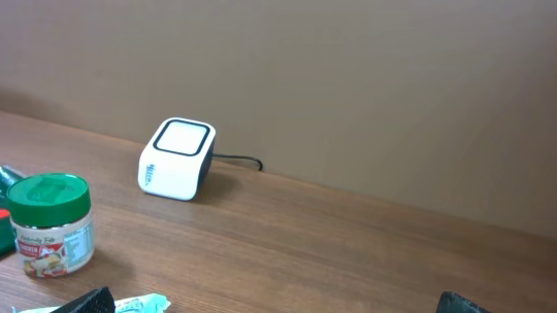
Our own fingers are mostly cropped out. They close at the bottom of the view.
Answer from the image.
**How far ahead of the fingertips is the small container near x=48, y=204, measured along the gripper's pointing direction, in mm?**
That'd be 185 mm.

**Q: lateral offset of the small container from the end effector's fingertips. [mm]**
Around 199 mm left.

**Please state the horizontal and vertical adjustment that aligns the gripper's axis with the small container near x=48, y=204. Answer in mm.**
Move the gripper 199 mm left and 66 mm down.

